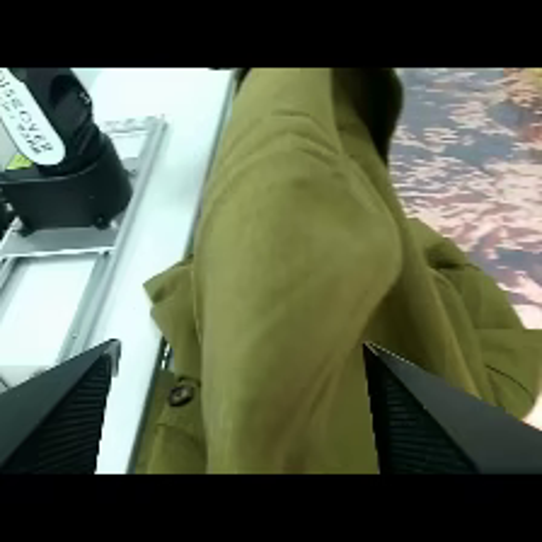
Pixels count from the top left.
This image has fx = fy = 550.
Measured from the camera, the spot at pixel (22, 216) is 69.3 cm away.
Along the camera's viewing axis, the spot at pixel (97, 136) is 65.8 cm out.
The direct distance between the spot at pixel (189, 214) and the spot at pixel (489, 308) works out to 36.6 cm.
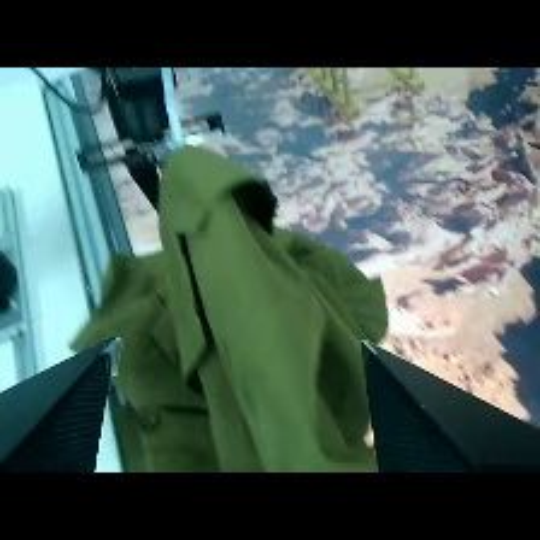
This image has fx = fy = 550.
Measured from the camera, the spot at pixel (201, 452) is 54.4 cm away.
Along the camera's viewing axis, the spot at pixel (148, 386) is 59.0 cm out.
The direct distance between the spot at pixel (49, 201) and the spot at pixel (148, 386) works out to 40.8 cm.
